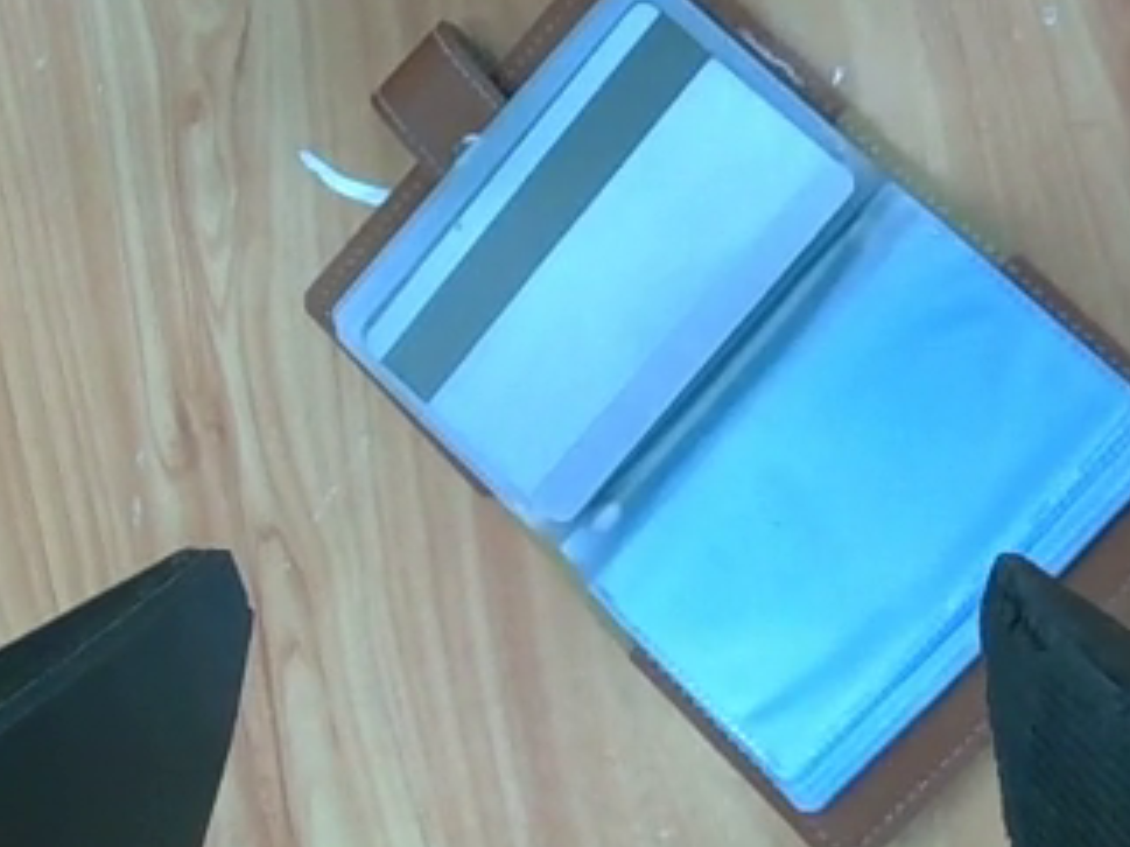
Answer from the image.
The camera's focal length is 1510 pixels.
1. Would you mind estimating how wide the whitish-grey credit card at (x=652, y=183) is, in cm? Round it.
6
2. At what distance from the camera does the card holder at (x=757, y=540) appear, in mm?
275
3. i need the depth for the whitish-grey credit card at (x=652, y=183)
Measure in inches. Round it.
11
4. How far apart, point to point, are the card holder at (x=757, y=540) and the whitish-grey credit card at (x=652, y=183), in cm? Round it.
7
